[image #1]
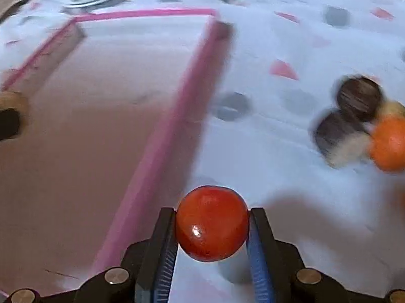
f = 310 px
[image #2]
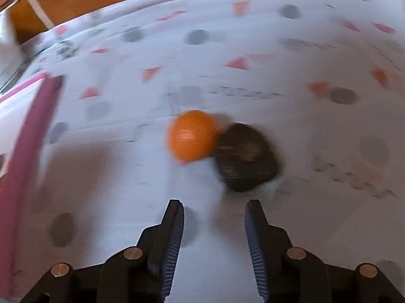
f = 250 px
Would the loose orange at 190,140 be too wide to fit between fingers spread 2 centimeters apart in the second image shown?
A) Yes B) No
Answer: A
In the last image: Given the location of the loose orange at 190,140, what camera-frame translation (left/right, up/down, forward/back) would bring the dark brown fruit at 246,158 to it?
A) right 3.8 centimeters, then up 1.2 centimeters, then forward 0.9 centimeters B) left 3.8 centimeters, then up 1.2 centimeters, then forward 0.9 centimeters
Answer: B
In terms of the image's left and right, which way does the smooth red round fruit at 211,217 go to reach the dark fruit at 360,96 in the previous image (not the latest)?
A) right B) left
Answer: A
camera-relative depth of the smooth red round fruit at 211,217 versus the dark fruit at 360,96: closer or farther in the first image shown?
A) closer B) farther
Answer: A
